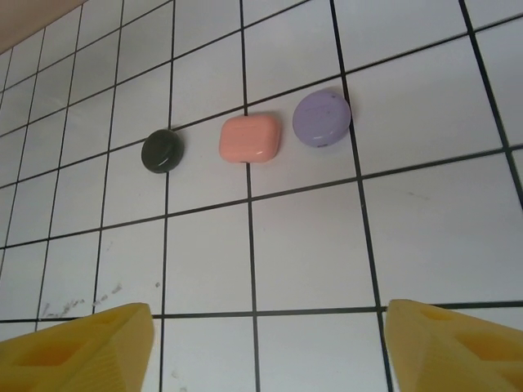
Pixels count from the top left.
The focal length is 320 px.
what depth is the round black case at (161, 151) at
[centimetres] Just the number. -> 33.7
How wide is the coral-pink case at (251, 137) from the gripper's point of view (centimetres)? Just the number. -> 6.0
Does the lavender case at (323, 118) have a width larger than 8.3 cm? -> no
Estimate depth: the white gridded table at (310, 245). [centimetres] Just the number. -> 26.3
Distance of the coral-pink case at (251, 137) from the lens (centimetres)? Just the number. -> 29.1
